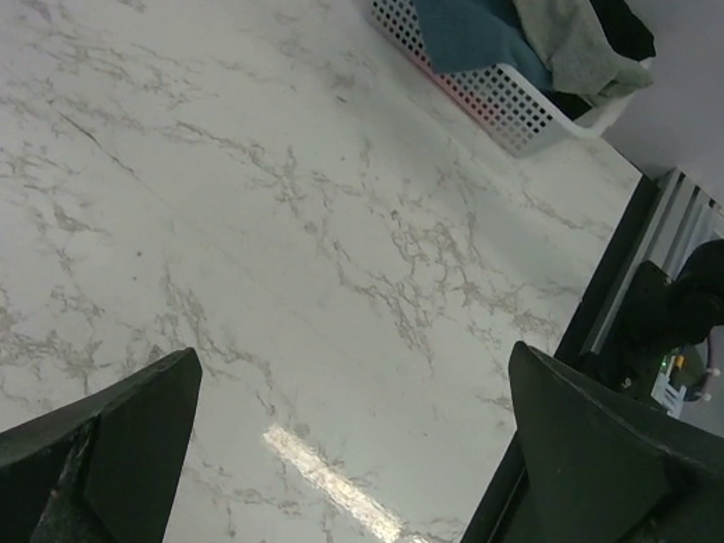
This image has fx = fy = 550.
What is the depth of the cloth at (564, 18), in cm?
61.8
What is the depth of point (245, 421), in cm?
44.1
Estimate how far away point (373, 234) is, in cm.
55.6
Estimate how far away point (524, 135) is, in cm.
63.3
